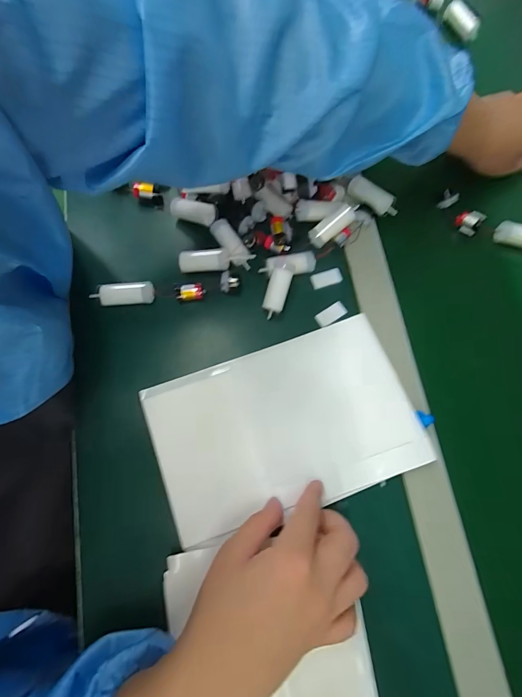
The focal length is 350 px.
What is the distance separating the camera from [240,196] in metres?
0.37

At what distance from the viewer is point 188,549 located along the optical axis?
0.966 ft

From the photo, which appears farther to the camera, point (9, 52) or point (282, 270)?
point (282, 270)

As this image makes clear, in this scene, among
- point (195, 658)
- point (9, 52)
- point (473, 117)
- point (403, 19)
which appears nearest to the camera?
point (9, 52)

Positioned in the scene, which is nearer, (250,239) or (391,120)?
(391,120)

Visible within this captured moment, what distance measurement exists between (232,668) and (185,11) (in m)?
0.35

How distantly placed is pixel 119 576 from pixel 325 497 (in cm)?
20.0

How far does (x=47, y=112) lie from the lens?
0.18 metres

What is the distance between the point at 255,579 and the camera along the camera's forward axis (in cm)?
22.4

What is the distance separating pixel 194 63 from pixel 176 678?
1.121 ft

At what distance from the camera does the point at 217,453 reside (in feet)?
1.08

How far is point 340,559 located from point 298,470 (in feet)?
0.28

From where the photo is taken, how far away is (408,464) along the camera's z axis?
0.31 meters

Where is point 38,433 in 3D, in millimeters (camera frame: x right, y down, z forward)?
(-168, 64, 263)

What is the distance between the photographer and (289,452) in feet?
1.08

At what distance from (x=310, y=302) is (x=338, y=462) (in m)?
0.16

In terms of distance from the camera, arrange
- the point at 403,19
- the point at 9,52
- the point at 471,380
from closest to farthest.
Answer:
the point at 9,52 < the point at 403,19 < the point at 471,380

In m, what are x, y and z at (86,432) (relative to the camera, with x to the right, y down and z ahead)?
(-0.172, 0.083, 0.345)

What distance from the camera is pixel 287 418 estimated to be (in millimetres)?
338

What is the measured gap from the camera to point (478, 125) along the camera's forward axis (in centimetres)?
33.7

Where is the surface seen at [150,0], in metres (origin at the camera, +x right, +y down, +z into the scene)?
(-0.053, -0.166, 0.166)

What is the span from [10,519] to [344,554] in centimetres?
23.7

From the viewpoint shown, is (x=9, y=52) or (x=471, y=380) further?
(x=471, y=380)
